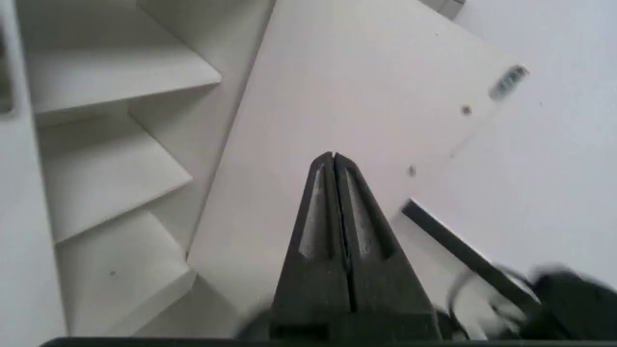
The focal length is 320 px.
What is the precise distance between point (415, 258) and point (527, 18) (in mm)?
965

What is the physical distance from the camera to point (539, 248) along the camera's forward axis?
1.261 m

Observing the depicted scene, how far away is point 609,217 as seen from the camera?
1113mm

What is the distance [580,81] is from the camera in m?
0.995

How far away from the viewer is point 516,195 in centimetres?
122.2

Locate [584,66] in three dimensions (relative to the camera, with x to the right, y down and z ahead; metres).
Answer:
(0.876, -0.350, 0.977)

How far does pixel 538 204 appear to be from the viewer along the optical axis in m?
1.201

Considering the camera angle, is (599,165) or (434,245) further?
(434,245)

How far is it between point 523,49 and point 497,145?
337mm

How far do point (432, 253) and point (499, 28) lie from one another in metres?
0.913

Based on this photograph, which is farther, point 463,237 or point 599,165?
point 463,237

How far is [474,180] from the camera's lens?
1275 millimetres

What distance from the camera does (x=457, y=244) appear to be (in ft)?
4.627

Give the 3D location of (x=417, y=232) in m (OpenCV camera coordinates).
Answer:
(0.521, 0.262, 1.473)

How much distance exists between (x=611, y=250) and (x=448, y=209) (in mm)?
572

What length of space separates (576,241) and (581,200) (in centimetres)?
17.9

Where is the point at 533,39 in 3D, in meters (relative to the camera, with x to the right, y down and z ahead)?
(0.733, -0.446, 1.002)

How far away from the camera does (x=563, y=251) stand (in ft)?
4.019

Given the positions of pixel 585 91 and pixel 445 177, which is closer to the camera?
pixel 585 91

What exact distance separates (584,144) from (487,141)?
29.3cm

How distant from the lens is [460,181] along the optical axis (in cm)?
130.5
